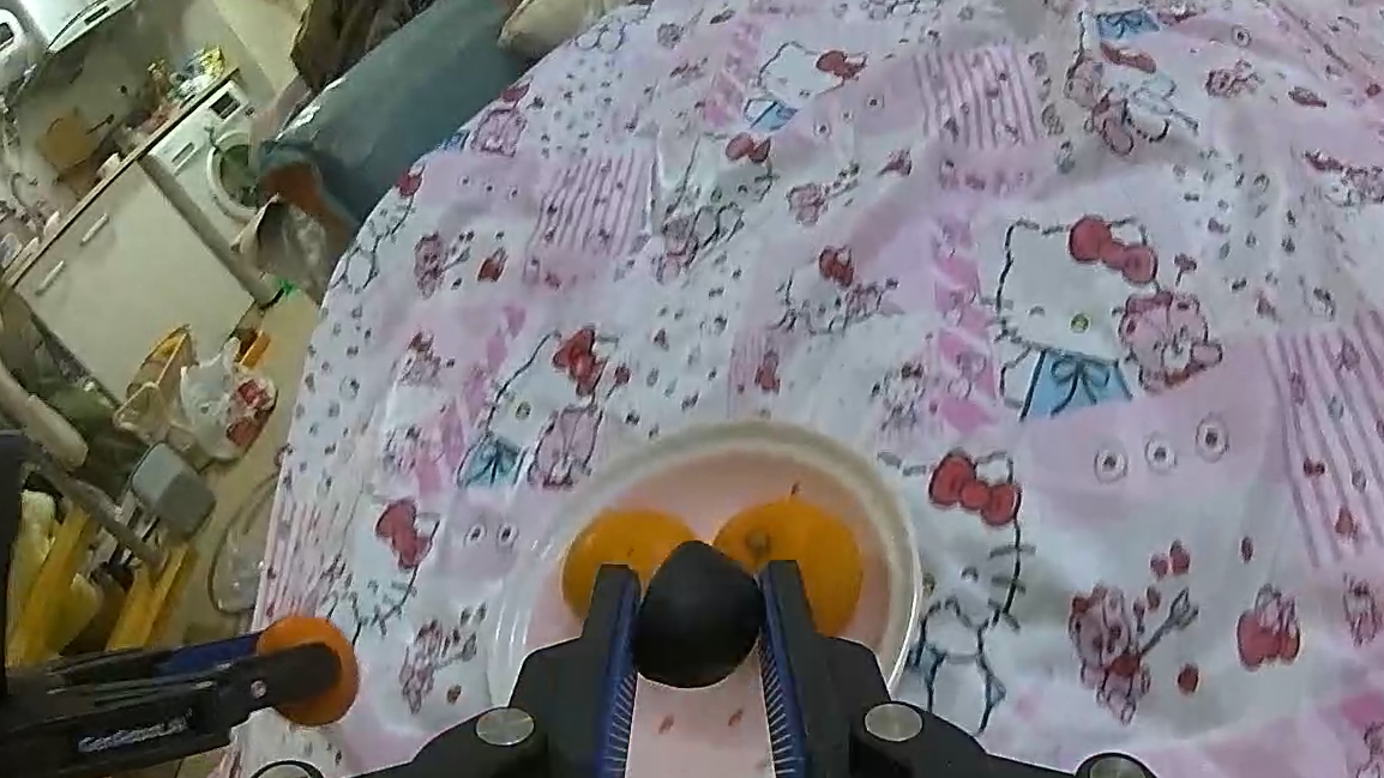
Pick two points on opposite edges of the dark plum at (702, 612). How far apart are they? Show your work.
Actual size ≈ 2.4 cm
Opposite edges: (669, 687), (728, 557)
Size in the image = √((728 − 669)² + (687 − 557)²) = 143 px
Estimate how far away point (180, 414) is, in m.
1.757
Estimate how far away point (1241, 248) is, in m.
0.278
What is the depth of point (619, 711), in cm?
8.6
